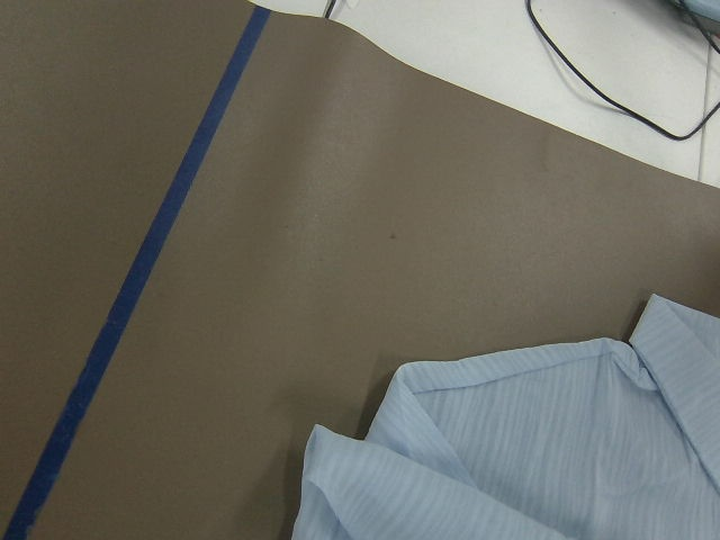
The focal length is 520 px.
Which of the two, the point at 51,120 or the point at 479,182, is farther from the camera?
the point at 479,182

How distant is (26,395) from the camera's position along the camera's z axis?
239 millimetres

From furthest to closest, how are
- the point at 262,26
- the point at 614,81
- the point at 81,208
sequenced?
the point at 614,81, the point at 262,26, the point at 81,208

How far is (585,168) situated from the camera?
34.6 centimetres

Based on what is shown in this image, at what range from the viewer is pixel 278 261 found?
0.283 meters

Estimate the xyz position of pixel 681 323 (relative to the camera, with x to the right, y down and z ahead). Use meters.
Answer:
(0.196, 0.031, 0.319)

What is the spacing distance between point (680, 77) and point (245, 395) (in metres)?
0.541

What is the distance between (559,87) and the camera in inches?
19.56

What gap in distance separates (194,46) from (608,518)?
35.4 cm

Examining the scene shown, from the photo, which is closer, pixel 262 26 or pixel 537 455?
pixel 537 455

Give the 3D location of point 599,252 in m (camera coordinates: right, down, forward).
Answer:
(0.150, -0.013, 0.329)

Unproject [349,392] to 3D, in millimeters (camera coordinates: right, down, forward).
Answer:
(-6, 62, 271)

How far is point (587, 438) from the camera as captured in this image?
29.1cm

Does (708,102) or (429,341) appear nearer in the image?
(429,341)

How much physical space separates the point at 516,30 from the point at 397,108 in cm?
25.4

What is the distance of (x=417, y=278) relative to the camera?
298mm

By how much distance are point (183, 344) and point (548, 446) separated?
0.657 ft

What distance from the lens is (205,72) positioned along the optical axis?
306 mm

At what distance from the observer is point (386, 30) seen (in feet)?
1.544

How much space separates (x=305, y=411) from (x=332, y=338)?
1.57 inches

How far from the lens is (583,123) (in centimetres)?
49.0

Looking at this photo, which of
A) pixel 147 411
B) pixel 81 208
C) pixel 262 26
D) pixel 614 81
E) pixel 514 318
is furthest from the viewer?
pixel 614 81

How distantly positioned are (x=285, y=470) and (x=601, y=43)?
50.8cm
